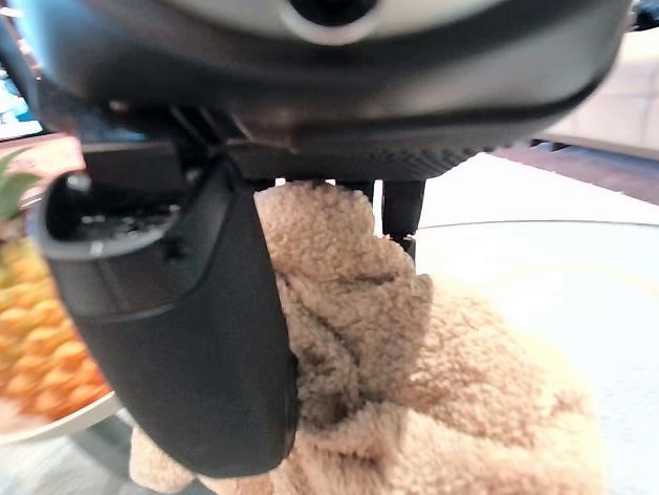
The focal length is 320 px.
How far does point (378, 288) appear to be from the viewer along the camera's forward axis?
0.080 m

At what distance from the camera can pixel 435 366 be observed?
74 millimetres

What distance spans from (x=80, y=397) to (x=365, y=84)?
22.6cm

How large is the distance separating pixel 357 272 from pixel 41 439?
0.696 ft

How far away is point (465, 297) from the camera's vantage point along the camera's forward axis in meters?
0.083

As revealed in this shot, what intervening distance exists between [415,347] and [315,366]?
24mm

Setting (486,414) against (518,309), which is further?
(518,309)

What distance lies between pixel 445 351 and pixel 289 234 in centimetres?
4.7

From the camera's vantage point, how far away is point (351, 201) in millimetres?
78

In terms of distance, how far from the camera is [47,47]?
42 mm

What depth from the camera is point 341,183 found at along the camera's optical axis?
0.086 m

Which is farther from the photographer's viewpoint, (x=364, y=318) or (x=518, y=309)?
(x=518, y=309)

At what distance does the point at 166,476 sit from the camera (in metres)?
0.101

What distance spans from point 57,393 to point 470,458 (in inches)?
8.42

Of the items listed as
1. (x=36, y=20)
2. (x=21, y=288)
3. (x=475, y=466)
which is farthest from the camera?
(x=21, y=288)

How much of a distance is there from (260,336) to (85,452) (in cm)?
21.6

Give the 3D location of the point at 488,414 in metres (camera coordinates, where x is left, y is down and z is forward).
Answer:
(-0.036, 0.038, 0.071)

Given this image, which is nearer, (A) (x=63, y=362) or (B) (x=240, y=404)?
(B) (x=240, y=404)

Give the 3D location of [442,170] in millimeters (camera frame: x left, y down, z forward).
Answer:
(-27, -18, 77)

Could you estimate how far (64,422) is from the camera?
0.167 metres

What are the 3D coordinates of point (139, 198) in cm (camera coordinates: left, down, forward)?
(3.0, -0.8, 5.0)

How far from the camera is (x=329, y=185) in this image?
0.080 meters

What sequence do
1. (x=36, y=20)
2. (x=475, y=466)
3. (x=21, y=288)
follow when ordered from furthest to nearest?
(x=21, y=288), (x=475, y=466), (x=36, y=20)
